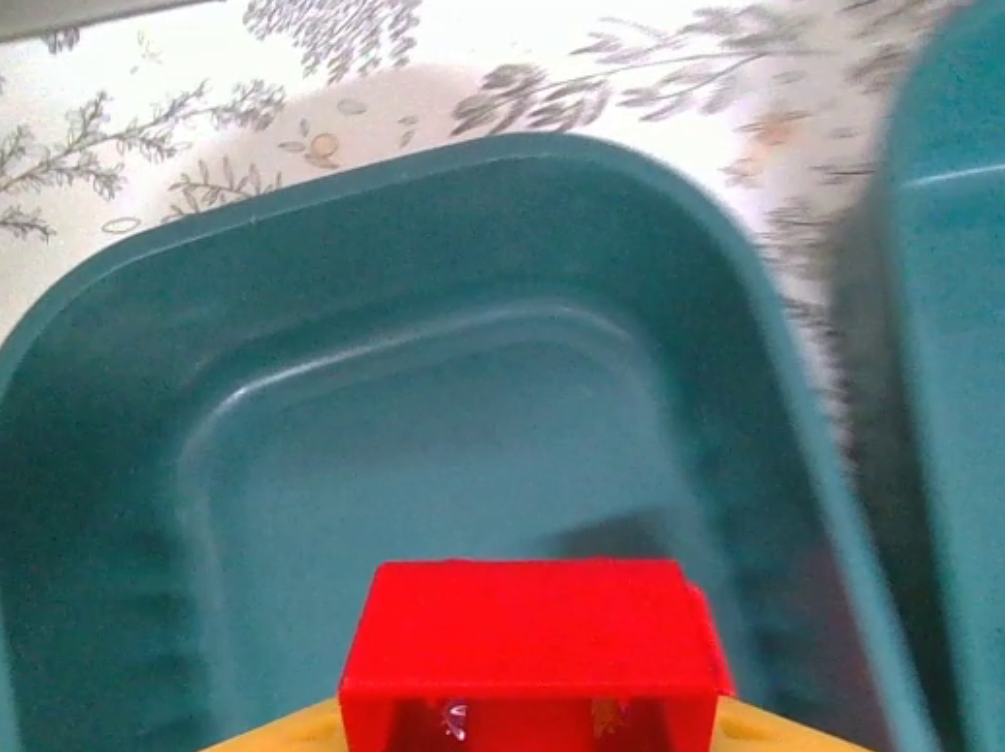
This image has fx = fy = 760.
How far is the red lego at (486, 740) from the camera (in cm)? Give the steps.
Actual span ≈ 3.0 cm
Opposite edges: (348, 740), (709, 740)
Span in pixels = 709 - 348 = 361 px
Depth = focal length × actual span / span in pixels = 760 × 3.0 / 361 = 6.3 cm
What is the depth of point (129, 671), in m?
0.174
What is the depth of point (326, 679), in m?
0.199
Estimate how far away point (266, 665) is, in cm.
19.9
